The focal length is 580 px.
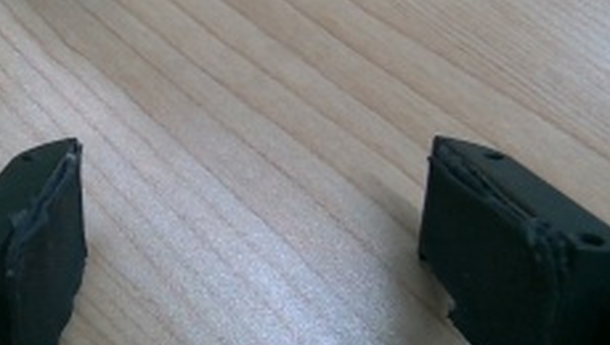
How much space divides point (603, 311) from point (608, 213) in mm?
56

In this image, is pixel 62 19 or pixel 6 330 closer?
pixel 6 330

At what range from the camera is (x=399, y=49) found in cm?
13.5

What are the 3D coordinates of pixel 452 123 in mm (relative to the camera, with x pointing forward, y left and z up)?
(128, -30, 10)

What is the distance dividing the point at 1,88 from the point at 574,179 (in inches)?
4.74

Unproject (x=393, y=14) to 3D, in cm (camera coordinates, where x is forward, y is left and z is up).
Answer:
(14.0, -2.0, 3.7)

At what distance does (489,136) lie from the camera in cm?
12.7

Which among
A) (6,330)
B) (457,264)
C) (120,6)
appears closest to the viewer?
(6,330)

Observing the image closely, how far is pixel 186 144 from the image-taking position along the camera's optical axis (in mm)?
117

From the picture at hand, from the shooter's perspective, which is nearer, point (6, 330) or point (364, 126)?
point (6, 330)

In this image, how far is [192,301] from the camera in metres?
0.102

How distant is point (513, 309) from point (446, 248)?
0.014 metres

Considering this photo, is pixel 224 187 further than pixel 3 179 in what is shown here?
Yes

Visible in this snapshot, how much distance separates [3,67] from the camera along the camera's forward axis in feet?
0.390

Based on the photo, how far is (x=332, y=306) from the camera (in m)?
0.106

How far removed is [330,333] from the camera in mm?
103

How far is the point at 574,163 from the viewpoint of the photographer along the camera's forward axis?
0.416ft

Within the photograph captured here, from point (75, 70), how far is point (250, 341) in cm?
6.9

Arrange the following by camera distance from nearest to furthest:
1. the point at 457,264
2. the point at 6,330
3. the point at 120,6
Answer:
the point at 6,330, the point at 457,264, the point at 120,6

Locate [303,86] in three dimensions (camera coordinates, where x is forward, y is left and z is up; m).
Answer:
(0.127, 0.001, 0.019)

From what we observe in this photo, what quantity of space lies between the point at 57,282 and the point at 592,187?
103 millimetres

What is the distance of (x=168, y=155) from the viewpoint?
0.115m
